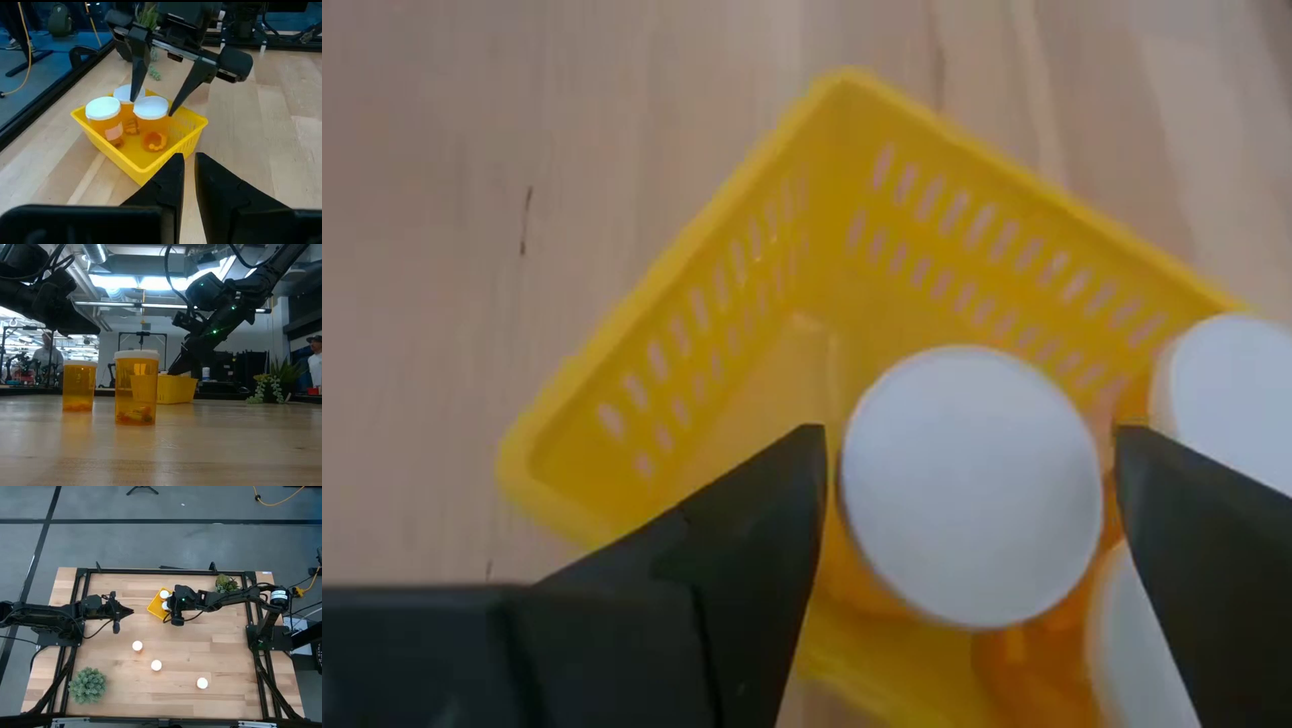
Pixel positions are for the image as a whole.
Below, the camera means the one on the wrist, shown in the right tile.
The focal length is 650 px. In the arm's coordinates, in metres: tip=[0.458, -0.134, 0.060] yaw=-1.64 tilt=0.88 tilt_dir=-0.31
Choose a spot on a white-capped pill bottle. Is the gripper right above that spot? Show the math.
White-capped pill bottle: at (970, 486)
Spot straight below the gripper: (965, 472)
Gap right in the image ≈ -0.002 m
Gap up in the image ≈ -0.004 m
Image right, in the arm's axes = (cos(yaw), sin(yaw)) = (cos(-1.64), sin(-1.64)) = (-0.069, -0.998)
Image up, in the arm's axes = (-sin(yaw), cos(yaw)) = (0.998, -0.069)
Move = gap right × image right + gap up × image up = -0.002 × (-0.069, -0.998) + (-0.004) × (0.998, -0.069) = (-0.004, 0.002) m
Target = tip + move = (0.458, -0.134) + (-0.004, 0.002) = (0.454, -0.132) m
Length of the move = √((-0.004)² + 0.002²) = 0.004 m
Lined up (within 0.02 m)? 0.004 < 0.02, so yes
